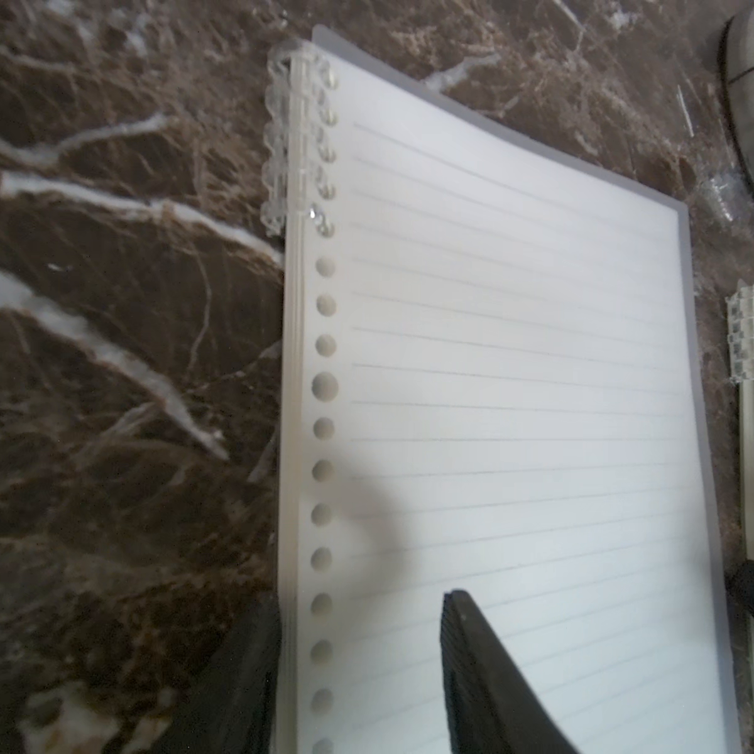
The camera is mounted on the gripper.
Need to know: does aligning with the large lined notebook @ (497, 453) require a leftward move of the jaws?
No.
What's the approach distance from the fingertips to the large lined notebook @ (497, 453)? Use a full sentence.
For the fingertips to be even with the large lined notebook @ (497, 453), the arm must advance 4 cm.
